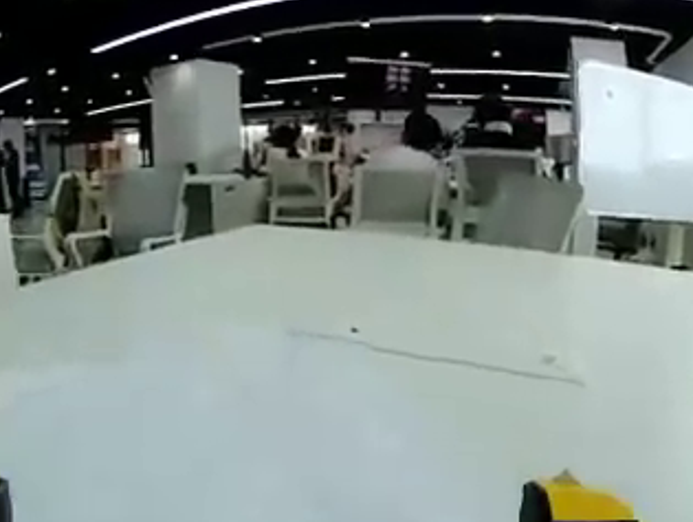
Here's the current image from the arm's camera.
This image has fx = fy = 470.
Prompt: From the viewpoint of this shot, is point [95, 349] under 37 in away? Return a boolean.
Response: True

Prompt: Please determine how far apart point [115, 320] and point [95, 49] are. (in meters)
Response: 5.315 m

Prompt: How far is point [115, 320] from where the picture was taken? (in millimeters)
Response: 476 mm

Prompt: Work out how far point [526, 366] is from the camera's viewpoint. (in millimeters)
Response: 397 mm

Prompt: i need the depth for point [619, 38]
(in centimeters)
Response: 453.1 cm

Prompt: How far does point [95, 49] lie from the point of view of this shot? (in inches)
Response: 172.5 in

